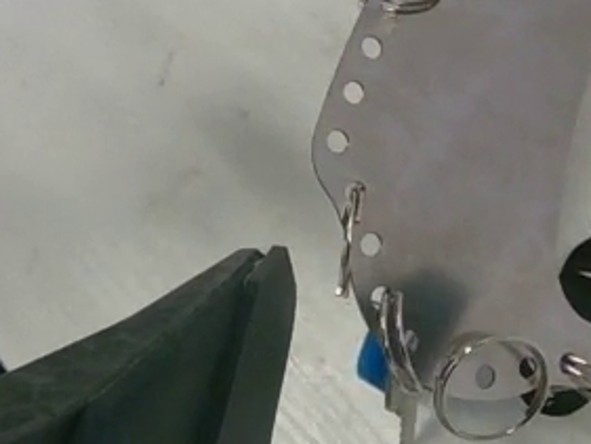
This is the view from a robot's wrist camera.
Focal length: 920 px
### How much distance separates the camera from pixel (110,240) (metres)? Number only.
0.275

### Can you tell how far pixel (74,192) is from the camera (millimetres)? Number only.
283

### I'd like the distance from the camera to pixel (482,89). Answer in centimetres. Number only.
17.0

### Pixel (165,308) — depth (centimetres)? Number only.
12.1

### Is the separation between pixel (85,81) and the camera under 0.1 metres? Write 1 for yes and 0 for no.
0

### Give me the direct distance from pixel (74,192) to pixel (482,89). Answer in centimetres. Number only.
15.0

